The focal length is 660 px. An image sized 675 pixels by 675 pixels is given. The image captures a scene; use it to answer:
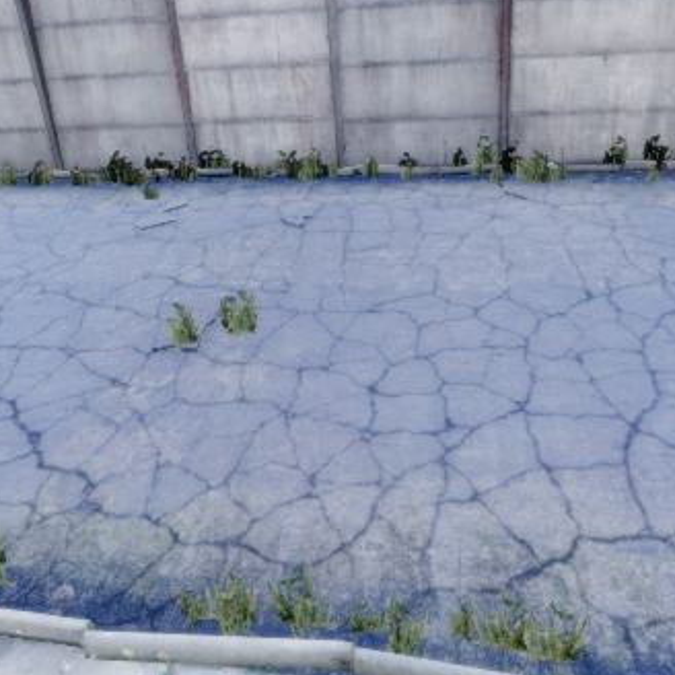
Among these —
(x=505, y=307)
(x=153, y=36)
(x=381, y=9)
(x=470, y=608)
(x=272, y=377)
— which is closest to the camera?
(x=470, y=608)

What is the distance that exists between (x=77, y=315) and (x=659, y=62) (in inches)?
368

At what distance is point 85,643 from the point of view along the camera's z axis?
389 cm

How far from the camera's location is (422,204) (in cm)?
992

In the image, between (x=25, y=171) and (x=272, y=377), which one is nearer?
(x=272, y=377)

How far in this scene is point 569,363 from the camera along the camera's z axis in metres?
6.02

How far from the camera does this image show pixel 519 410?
5508 mm

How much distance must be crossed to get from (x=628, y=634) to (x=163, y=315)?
17.6ft

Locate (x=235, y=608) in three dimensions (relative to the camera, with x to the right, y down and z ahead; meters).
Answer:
(-0.57, 1.49, 3.97)

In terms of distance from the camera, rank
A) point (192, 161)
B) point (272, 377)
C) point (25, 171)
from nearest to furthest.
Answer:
1. point (272, 377)
2. point (192, 161)
3. point (25, 171)

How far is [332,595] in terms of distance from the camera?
164 inches

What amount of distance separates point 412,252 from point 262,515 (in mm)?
4578

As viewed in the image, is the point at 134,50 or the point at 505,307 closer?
the point at 505,307

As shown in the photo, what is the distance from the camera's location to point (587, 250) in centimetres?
806

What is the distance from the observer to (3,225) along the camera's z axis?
34.6ft

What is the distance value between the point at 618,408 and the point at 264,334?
11.2ft

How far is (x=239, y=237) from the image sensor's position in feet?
30.5

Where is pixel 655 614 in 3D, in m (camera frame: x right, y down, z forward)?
(1.77, 1.51, 3.90)

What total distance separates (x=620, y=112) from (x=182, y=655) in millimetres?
10166

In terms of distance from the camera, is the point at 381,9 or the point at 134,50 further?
the point at 134,50

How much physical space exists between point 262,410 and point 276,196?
5.84m

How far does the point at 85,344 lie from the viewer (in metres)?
7.00

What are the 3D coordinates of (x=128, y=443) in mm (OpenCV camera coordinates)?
(-1698, 818, 5545)
